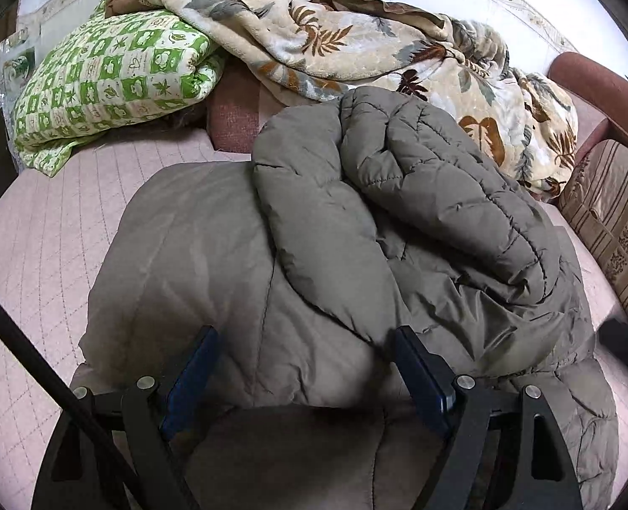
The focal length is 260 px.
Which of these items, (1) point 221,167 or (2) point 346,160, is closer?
(2) point 346,160

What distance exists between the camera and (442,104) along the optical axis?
340 mm

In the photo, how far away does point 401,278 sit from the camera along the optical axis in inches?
5.20

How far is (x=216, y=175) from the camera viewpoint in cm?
17.5

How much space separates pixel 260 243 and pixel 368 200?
0.239 ft

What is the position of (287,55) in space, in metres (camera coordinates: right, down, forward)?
(-0.034, -0.273, 0.276)

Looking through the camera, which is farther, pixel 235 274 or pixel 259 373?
pixel 235 274

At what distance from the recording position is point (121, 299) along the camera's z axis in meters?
0.11

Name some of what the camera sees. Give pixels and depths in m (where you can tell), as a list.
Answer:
- pink quilted bed (43, 239)
- leaf blanket (350, 41): 0.317 m

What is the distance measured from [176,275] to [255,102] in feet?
1.10

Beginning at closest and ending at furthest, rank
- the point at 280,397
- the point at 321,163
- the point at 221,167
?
the point at 280,397 → the point at 321,163 → the point at 221,167

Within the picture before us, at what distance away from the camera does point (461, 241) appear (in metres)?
0.13

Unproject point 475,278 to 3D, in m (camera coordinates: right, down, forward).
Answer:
(0.091, 0.013, 0.126)

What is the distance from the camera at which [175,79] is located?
0.23 metres

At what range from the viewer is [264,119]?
364mm

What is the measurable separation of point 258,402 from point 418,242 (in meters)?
0.12

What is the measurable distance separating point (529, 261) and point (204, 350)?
18.5cm

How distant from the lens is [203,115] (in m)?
0.39
